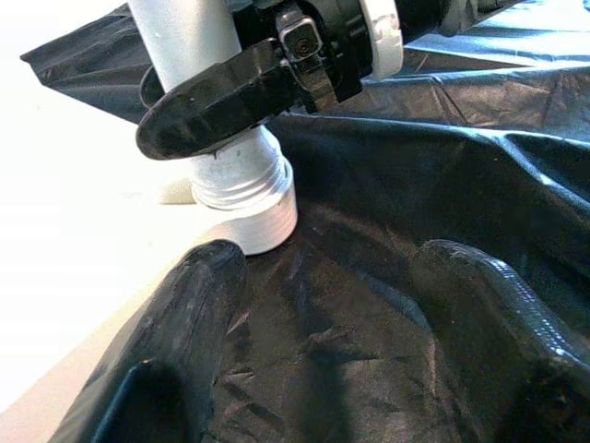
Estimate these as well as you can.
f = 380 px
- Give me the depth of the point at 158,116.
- Roughly 13.8 cm.
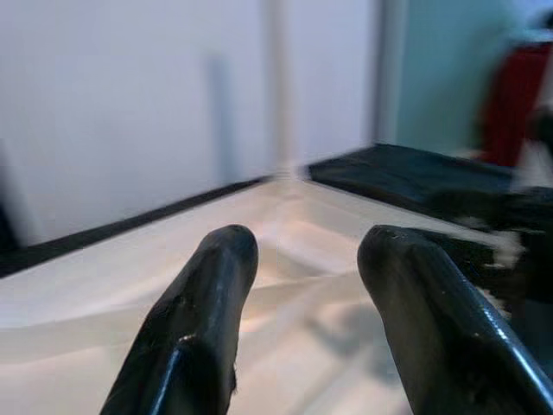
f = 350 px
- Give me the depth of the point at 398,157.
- Roughly 84.9 cm.
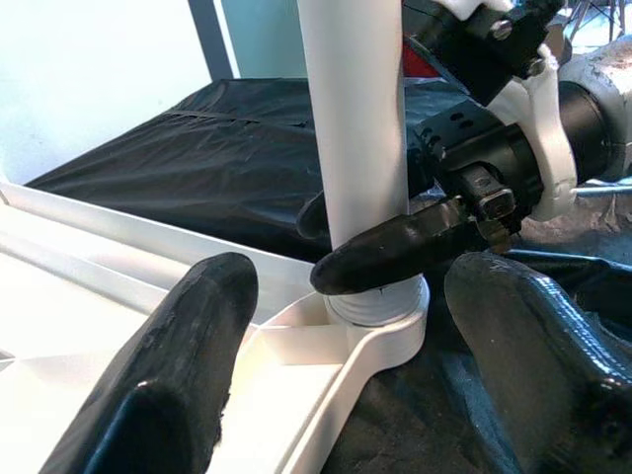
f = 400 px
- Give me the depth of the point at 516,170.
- Roughly 16.4 cm.
